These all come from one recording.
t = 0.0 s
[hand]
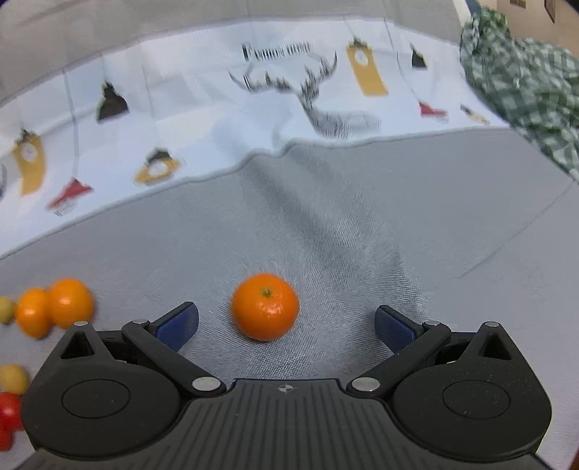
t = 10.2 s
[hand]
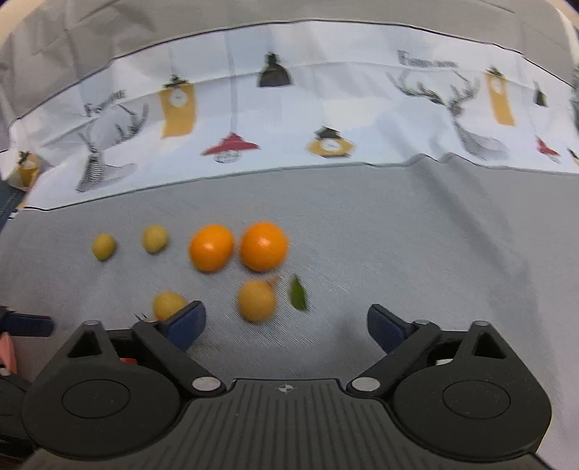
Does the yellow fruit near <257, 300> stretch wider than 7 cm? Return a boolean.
False
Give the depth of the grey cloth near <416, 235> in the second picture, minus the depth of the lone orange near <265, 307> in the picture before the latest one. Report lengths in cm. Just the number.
8.6
